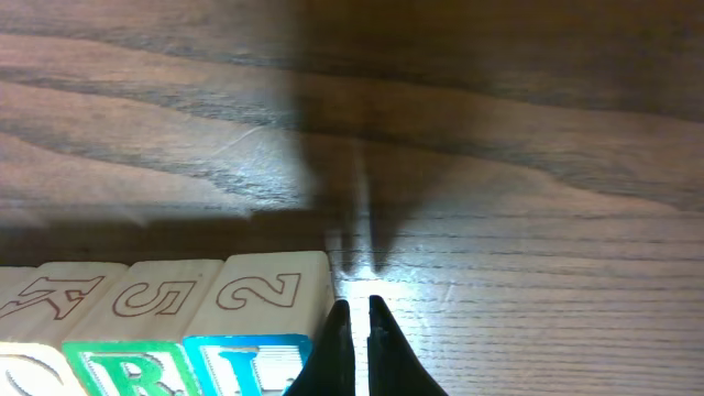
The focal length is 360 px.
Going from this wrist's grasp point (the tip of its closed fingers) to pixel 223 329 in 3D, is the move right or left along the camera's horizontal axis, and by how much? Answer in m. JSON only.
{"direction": "left", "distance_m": 0.028}

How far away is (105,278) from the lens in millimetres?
101

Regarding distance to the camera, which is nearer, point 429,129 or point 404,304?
point 429,129

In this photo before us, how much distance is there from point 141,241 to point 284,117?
0.059m

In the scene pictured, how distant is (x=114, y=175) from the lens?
3.74 inches

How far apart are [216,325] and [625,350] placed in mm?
125

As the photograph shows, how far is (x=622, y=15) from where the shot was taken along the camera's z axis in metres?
0.072

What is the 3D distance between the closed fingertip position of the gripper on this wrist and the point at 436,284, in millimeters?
30

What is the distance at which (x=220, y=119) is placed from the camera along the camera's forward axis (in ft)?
0.283

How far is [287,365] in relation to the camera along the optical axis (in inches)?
3.19

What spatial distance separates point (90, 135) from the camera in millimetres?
90

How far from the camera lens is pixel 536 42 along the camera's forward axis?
7.5 cm

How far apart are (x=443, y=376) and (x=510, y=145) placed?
8.5cm

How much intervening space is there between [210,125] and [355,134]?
3.6 cm

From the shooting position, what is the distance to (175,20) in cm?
7.7

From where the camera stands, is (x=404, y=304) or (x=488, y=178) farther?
(x=404, y=304)

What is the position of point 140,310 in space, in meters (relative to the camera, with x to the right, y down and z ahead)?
(-0.052, 0.028, 0.088)

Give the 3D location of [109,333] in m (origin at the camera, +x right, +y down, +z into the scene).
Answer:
(-0.056, 0.032, 0.083)

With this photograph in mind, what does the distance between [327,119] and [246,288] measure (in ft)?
0.153

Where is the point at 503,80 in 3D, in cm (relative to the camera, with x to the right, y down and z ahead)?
(3.4, -2.6, 7.9)

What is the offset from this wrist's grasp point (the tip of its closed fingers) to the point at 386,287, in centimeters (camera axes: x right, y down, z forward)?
(1.2, -0.7, 1.3)

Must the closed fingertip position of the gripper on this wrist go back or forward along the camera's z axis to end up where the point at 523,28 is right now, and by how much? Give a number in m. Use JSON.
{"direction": "back", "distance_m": 0.021}

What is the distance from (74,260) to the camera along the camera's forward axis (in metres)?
0.110

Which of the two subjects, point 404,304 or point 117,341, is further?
point 404,304

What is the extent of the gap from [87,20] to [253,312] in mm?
75
